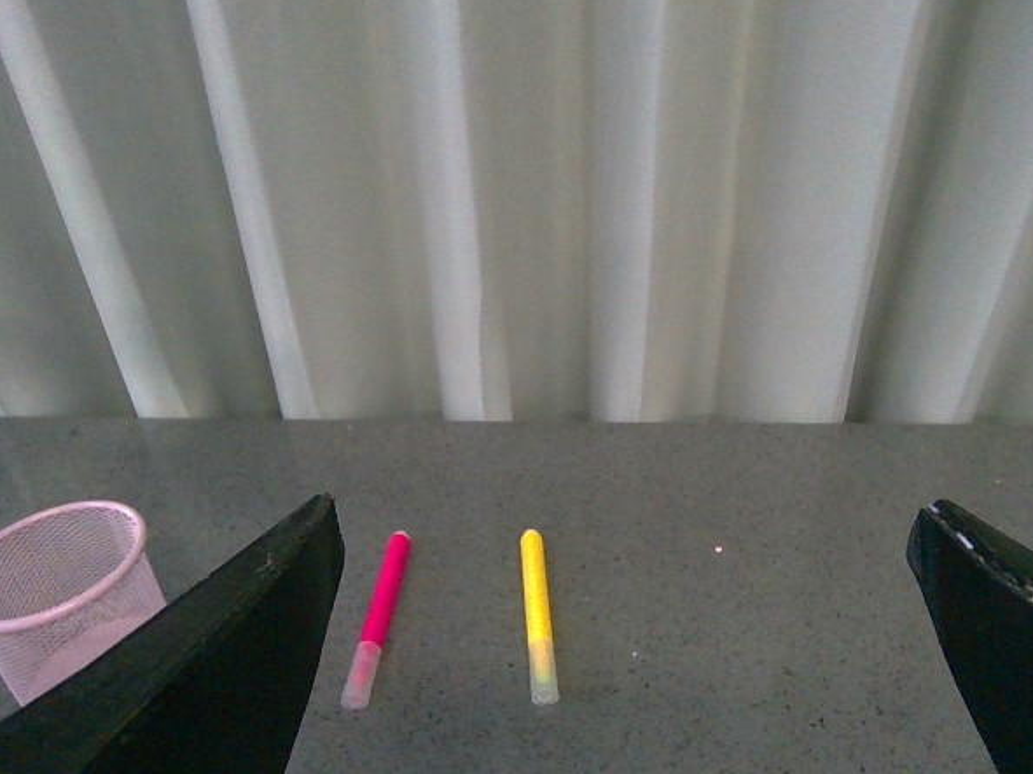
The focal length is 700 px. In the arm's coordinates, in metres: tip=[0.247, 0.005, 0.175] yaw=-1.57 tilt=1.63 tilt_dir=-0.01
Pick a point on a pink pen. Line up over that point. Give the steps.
Pink pen: at (360, 677)
Spot straight below the gripper: below the picture
Offset right in the picture ≈ -0.132 m
Offset up in the picture ≈ 0.200 m
Picture right, in the arm's axes = (cos(yaw), sin(yaw)) = (cos(-1.57), sin(-1.57)) = (0.001, -1.000)
Picture up, in the arm's axes = (-sin(yaw), cos(yaw)) = (1.000, 0.001)
Move = offset right · picture right + offset up · picture up = -0.132 · (0.001, -1.000) + 0.200 · (1.000, 0.001) = (0.200, 0.132) m
Target = tip + move = (0.247, 0.005) + (0.200, 0.132) = (0.447, 0.137) m
Distance to move = √(0.200² + 0.132²) = 0.240 m
Lined up to begin with (within 0.02 m)? 0.240 ≥ 0.02, so no
